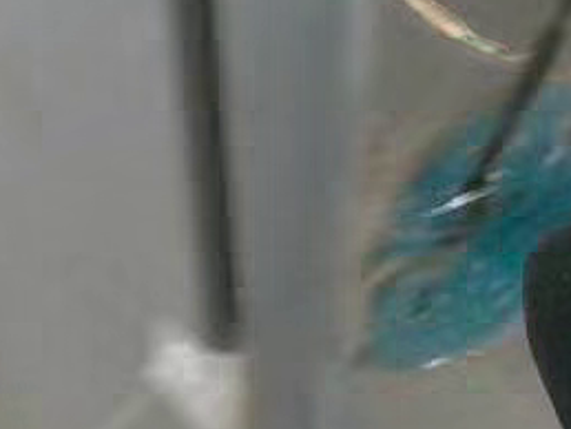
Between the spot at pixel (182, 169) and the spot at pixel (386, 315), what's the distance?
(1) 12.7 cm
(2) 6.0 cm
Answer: (2)
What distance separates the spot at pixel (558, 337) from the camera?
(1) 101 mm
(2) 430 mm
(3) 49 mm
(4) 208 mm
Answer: (1)
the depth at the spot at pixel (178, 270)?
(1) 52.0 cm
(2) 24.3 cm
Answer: (2)
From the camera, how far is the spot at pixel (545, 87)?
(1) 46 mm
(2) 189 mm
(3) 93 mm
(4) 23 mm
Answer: (2)
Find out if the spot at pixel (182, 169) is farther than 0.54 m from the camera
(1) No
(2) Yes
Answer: (1)
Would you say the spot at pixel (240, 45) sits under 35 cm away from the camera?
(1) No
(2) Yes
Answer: (2)
